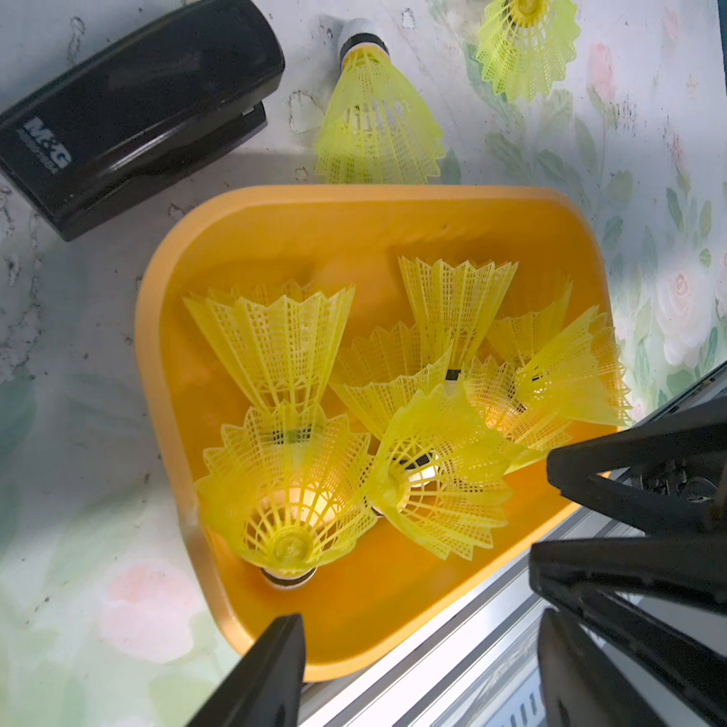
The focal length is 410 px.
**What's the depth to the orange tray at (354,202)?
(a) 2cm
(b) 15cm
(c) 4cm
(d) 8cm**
(b) 15cm

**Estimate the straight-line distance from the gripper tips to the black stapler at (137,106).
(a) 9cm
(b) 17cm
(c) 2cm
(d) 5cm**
(b) 17cm

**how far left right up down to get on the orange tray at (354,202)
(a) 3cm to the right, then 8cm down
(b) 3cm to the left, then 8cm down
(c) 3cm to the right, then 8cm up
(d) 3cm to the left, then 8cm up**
(d) 3cm to the left, then 8cm up

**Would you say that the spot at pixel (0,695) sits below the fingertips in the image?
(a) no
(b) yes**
(b) yes

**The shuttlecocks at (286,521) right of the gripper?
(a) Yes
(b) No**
(b) No

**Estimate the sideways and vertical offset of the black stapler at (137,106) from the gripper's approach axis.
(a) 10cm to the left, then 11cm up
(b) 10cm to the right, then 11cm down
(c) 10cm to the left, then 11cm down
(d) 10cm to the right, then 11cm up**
(a) 10cm to the left, then 11cm up

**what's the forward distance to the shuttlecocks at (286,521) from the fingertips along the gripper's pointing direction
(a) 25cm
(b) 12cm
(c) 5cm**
(c) 5cm

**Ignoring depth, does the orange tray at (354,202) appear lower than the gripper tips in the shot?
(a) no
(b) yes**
(a) no

